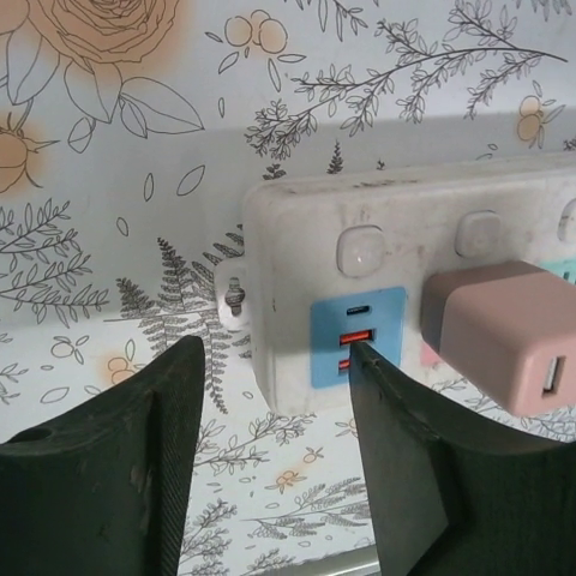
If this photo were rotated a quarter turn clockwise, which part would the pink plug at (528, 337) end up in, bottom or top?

bottom

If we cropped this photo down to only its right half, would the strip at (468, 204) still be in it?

yes

